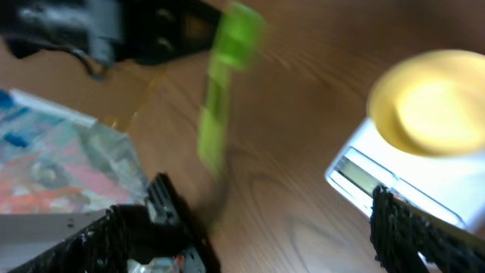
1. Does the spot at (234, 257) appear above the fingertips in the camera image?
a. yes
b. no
b
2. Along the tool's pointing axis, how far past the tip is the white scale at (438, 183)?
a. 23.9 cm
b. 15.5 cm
b
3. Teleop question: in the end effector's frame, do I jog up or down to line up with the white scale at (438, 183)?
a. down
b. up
a
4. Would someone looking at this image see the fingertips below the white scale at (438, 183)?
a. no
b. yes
b
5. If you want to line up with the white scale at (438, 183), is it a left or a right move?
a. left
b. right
b
